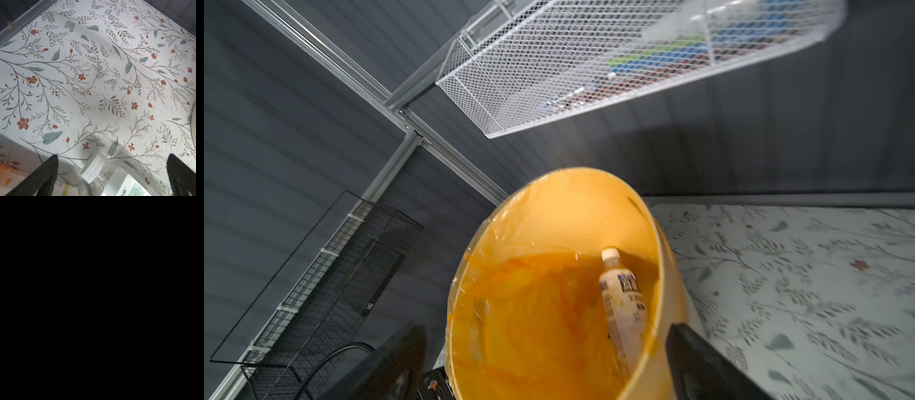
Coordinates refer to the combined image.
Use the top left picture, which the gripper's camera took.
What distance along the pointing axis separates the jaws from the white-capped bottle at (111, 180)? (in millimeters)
38
